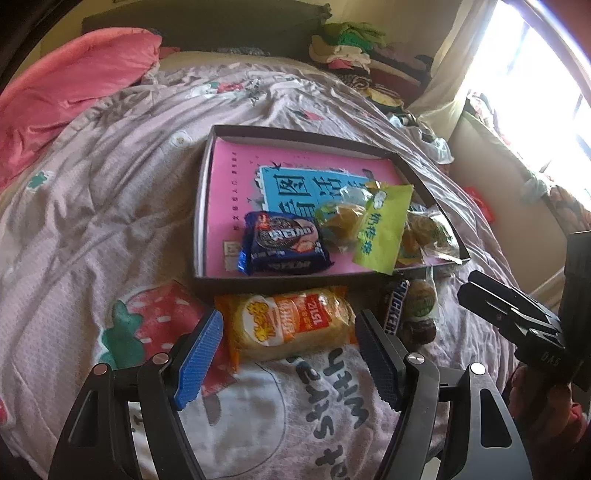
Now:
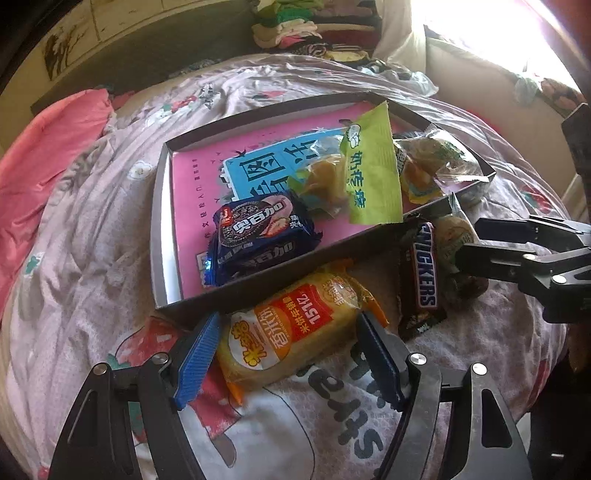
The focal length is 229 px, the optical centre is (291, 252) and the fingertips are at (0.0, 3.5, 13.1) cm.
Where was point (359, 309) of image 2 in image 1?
[348, 326]
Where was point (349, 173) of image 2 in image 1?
[365, 226]
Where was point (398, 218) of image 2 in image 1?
[389, 271]
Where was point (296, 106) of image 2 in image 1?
[332, 142]
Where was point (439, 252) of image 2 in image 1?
[407, 304]
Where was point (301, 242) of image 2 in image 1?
[316, 263]
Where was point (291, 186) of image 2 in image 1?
[315, 215]
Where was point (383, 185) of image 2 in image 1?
[388, 245]
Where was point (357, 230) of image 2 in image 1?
[359, 269]
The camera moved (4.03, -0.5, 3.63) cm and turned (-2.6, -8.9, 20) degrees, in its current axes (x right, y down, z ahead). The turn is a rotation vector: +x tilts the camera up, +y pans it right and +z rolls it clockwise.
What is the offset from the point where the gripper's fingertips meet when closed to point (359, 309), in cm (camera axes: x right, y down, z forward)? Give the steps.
Same point in image 1: (348, 326)
Lens distortion: small
With the camera's turn undone = (348, 326) rotated by (2.6, 8.9, -20) degrees = (408, 288)
Disparity in x = 408 - 359 = 49 px
Pixels from centre = 408 - 291 = 117 px
Depth = (focal length · move right - pixels from centre · move ahead) / disparity = (229 · 4.03 - 117 · 3.63) / 49 = (922.87 - 424.71) / 49 = 498.16 / 49 = 10.2 cm
Right of the camera ≈ 3.2 cm
Down from the camera ≈ 2.7 cm
Offset = (right, down, depth) - fingertips = (3.2, 2.7, 10.2) - (0.0, 3.5, 13.1) = (3.2, -0.8, -2.9) cm
Between the fingers? maybe
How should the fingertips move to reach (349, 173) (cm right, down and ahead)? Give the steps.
Same point in image 1: (365, 226)
Lens distortion: small
With the camera's turn undone = (365, 226) rotated by (2.6, 8.9, -20) degrees = (390, 182)
Disparity in x = 390 - 349 = 41 px
Pixels from centre = 390 - 291 = 99 px
Depth = (focal length · move right - pixels from centre · move ahead) / disparity = (229 · 4.03 - 99 · 3.63) / 41 = (922.87 - 359.37) / 41 = 563.5 / 41 = 13.7 cm
Right of the camera ≈ 3.8 cm
Down from the camera ≈ -5.1 cm
Offset = (right, down, depth) - fingertips = (3.8, -5.1, 13.7) - (0.0, 3.5, 13.1) = (3.8, -8.6, 0.6) cm
Between the fingers? no
